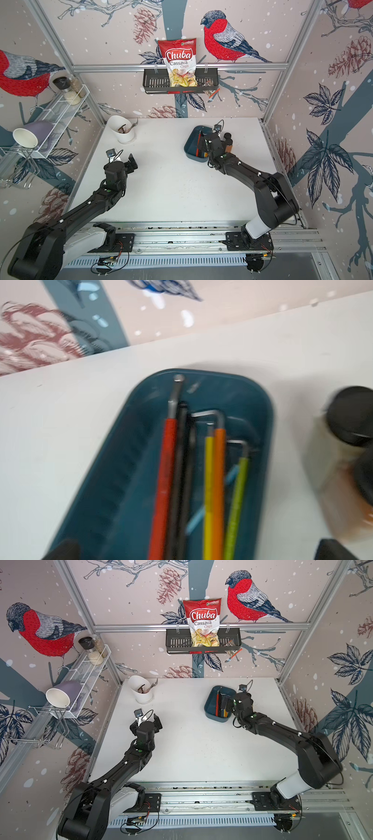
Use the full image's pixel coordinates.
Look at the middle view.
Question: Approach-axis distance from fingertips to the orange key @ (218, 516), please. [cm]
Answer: 11.0 centimeters

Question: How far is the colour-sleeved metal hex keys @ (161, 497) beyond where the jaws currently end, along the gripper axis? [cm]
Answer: 12.3 centimeters

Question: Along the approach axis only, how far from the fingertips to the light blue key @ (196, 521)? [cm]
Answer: 11.7 centimeters

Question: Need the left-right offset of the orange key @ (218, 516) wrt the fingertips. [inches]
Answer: 0.9 inches to the right

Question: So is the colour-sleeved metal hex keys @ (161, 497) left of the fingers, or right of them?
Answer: left

